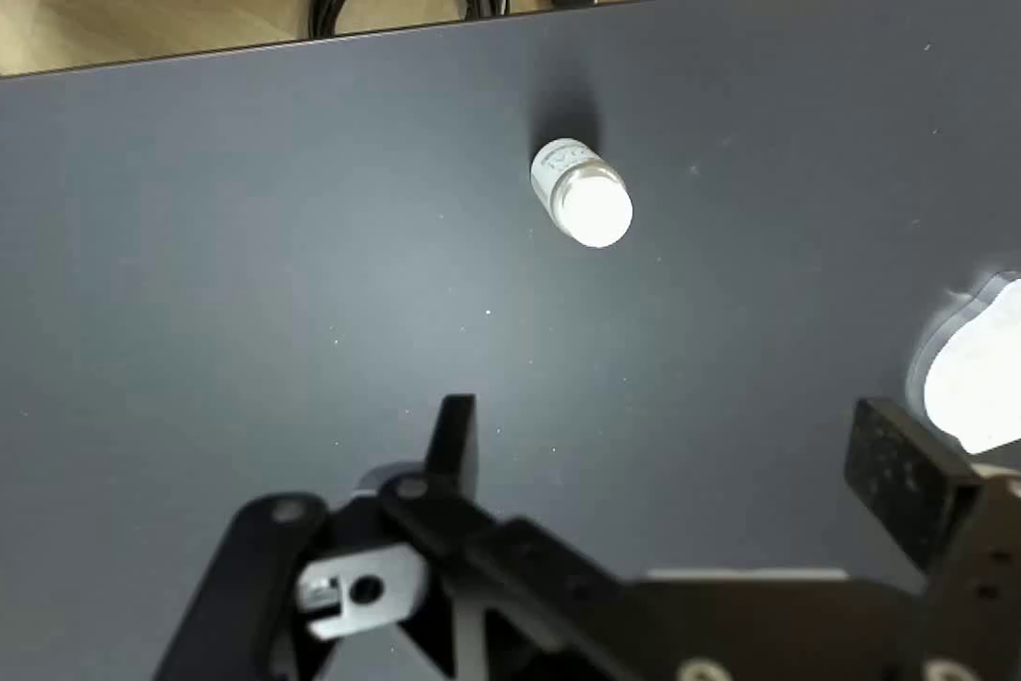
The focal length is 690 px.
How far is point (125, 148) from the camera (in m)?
0.45
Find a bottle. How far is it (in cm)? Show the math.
Position in the image: (578, 183)
Edges: (553, 221), (608, 165)
Size in the image = √((608 - 553)² + (221 - 165)²) = 78 px
True size ≈ 4.8 cm
Distance from the camera = focal length × true size / size in the image = 690 × 4.8 / 78 = 42.5 cm
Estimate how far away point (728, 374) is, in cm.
62.3
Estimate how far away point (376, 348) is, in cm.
55.2
